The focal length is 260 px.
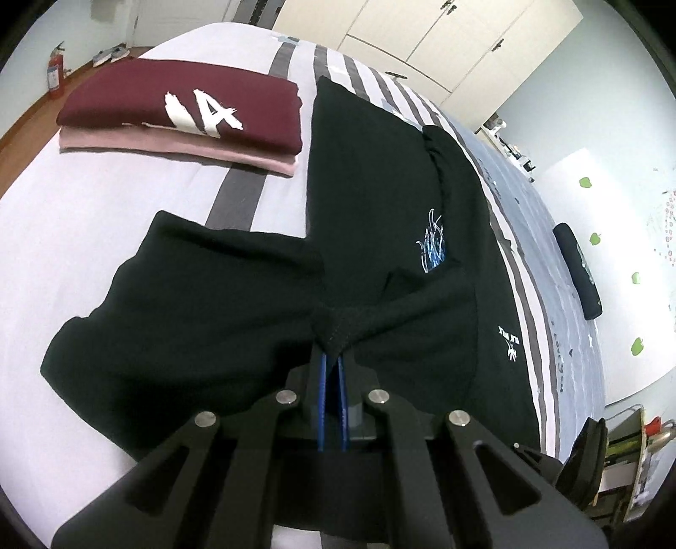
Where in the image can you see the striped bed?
(104,220)

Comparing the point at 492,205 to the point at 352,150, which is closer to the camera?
the point at 352,150

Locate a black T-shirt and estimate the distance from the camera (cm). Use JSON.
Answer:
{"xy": [380, 202], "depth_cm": 32.0}

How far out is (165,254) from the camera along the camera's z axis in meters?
0.176

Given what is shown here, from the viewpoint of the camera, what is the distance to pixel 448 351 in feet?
0.637

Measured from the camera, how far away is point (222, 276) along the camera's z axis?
189 mm

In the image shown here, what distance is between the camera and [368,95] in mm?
540

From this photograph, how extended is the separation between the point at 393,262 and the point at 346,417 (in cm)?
22.8

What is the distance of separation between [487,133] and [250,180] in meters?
1.961

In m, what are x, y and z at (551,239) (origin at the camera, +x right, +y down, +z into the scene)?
(1.052, -0.190, 0.910)

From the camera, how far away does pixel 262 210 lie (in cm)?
24.0

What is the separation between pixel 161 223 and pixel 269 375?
15.3 cm

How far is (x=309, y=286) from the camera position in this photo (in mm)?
217

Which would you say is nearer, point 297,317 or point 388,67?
point 297,317

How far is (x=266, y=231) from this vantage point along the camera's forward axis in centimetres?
23.1

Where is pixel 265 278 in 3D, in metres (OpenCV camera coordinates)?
(-0.053, -0.001, 0.205)

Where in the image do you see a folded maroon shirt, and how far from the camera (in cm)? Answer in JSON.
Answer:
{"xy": [186, 104], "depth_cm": 18.9}

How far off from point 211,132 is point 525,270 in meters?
0.673

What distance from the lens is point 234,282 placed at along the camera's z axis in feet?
0.628
